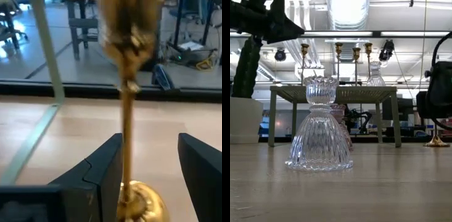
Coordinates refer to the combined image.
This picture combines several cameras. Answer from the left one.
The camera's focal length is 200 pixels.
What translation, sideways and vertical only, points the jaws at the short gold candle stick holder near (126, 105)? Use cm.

2 centimetres to the left / 2 centimetres up

